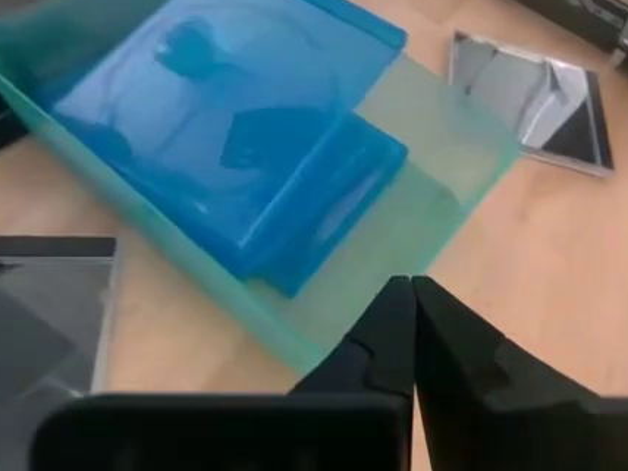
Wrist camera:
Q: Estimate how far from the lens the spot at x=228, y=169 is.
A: 26.8 cm.
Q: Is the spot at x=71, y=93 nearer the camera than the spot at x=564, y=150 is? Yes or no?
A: Yes.
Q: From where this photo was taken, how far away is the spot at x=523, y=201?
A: 33.4 cm.
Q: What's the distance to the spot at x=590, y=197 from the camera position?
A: 34.5 cm.
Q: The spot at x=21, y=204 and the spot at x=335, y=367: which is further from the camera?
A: The spot at x=21, y=204.
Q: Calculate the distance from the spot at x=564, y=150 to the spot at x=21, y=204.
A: 37.8 cm.
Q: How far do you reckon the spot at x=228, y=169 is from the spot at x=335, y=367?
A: 21.5 cm.
